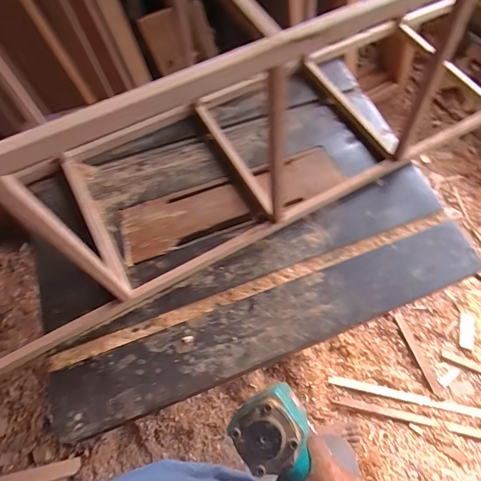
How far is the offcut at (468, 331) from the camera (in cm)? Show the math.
Opposite edges: (468, 312), (467, 350)
Actual size ≈ 13.5 cm
Size in the image = √((468 − 467)² + (350 − 312)²) = 38 px
Focal length ≈ 380 px
Distance = focal length × actual size ÷ size in the image = 380 × 13.5 ÷ 38 = 135.0 cm
